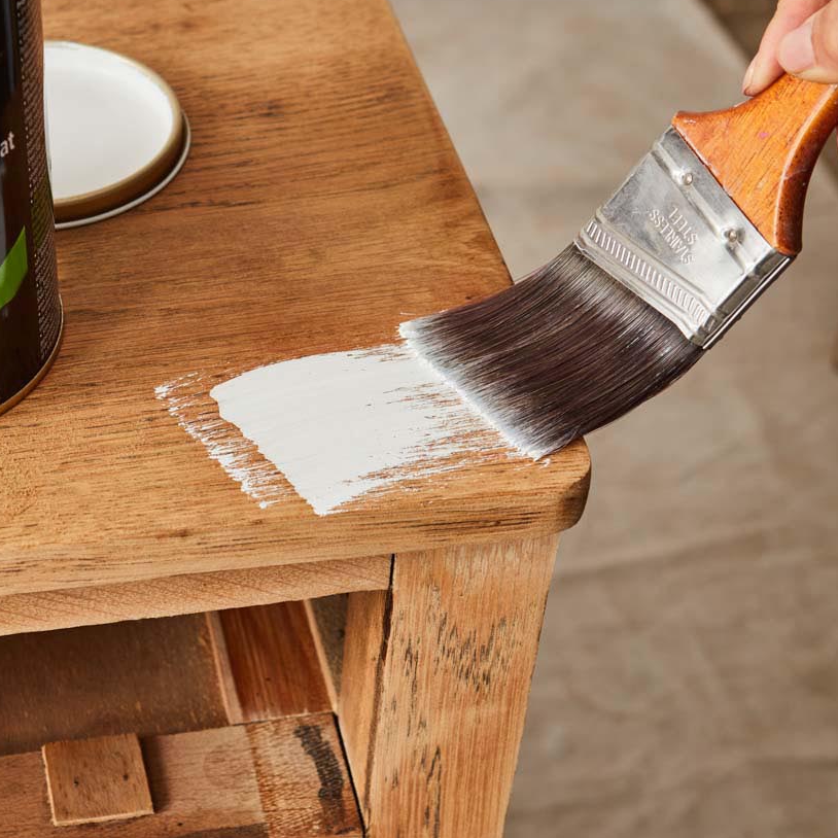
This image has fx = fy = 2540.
For the spot at (260, 341) versus the spot at (355, 78), closer to the camera is the spot at (260, 341).
Seen from the camera, the brush bristles at pixel (556, 351) lies at a depth of 686 millimeters.
The vector from the spot at (262, 430) to the brush bristles at pixel (556, 351) has a length of 83 millimeters.
The camera is separated from the spot at (262, 430) by 680 millimeters.
